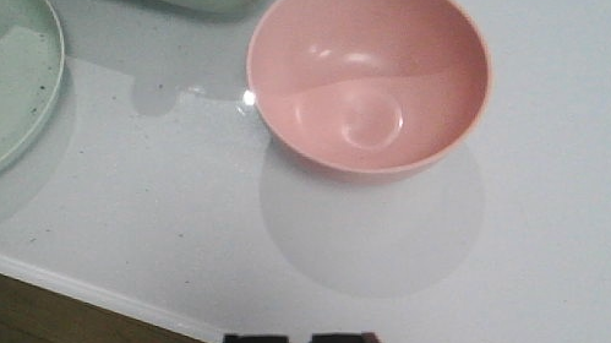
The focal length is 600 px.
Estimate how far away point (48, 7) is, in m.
0.392
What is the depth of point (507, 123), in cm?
38.7
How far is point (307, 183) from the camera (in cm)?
37.4
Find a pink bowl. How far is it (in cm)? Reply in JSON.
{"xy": [367, 65], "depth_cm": 37.9}
